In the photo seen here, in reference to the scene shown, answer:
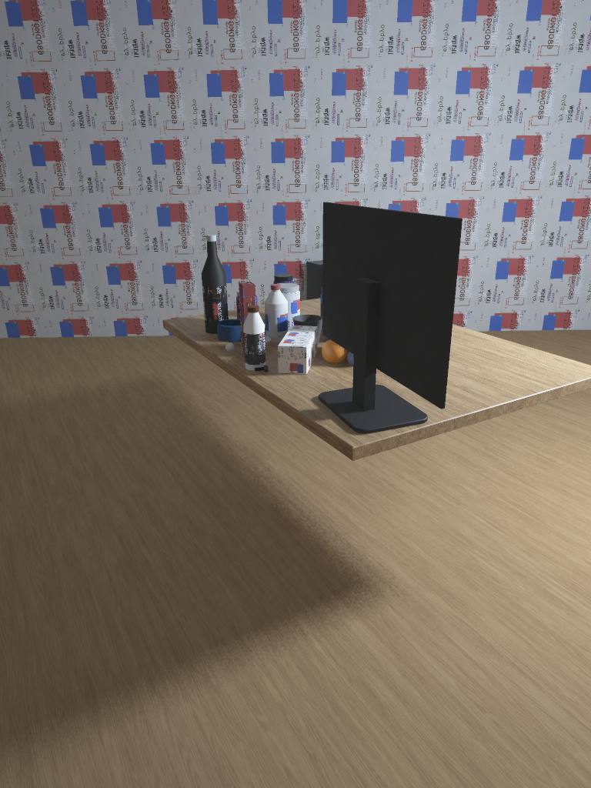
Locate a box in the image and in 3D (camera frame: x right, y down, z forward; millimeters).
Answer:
[297,349], at (5, -111, 1424)

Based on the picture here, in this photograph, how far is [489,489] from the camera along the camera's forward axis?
7.027ft

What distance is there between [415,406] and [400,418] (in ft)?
0.237

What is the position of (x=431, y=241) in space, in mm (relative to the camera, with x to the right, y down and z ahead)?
(223, -251, 931)

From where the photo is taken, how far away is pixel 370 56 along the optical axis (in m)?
3.512

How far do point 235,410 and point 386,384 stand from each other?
1584mm

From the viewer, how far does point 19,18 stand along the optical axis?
3.418 metres

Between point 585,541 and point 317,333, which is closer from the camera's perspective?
point 317,333

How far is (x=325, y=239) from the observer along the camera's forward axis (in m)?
1.319

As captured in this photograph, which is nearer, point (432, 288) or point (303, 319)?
point (432, 288)

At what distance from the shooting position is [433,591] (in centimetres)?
163.1

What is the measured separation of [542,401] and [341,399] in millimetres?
482

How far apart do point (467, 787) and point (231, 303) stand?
3382 millimetres

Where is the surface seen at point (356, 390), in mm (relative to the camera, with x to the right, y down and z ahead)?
(131, -7, 1216)

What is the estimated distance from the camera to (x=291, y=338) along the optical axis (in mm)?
1493

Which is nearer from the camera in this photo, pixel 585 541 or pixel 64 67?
pixel 585 541

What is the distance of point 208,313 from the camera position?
1787 millimetres

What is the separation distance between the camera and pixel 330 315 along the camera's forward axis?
4.438ft
